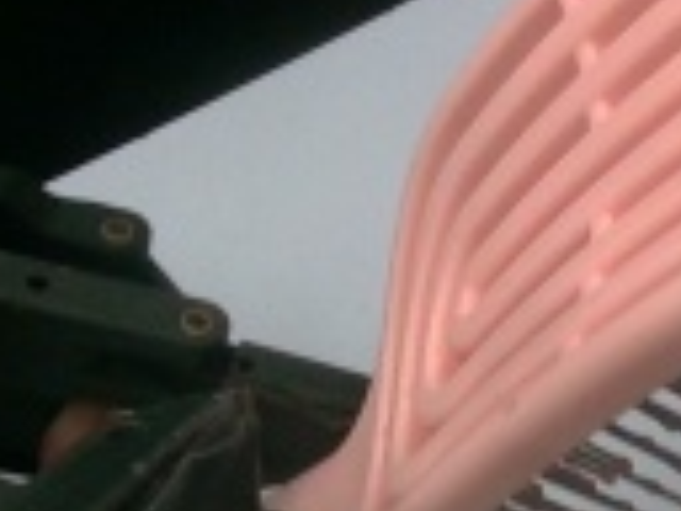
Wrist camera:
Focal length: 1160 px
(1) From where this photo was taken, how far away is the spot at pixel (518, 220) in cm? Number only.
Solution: 13.1
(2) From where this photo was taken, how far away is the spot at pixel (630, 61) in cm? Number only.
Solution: 12.4
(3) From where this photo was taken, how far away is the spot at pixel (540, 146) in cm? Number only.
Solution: 13.3
